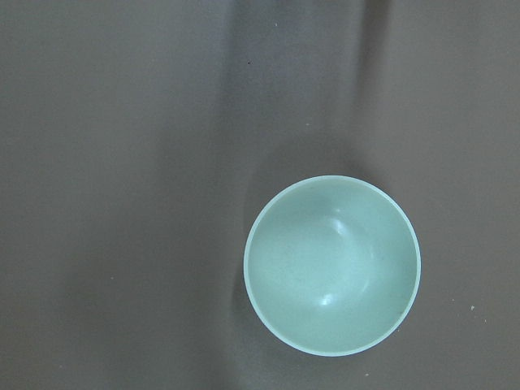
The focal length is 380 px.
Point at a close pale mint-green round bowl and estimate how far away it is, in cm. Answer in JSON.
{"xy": [333, 256], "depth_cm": 33.6}
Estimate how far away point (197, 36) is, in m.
0.341
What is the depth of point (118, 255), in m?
0.327
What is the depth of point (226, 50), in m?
0.342
